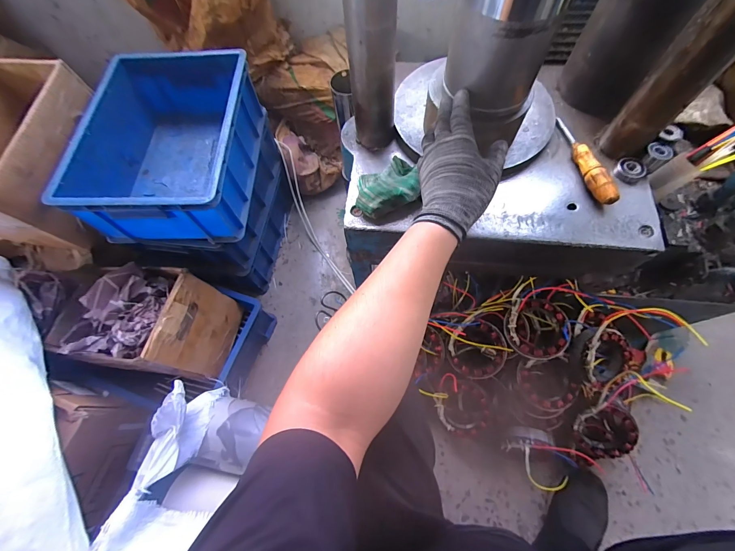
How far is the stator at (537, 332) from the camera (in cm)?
62.5
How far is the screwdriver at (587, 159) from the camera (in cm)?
48.3
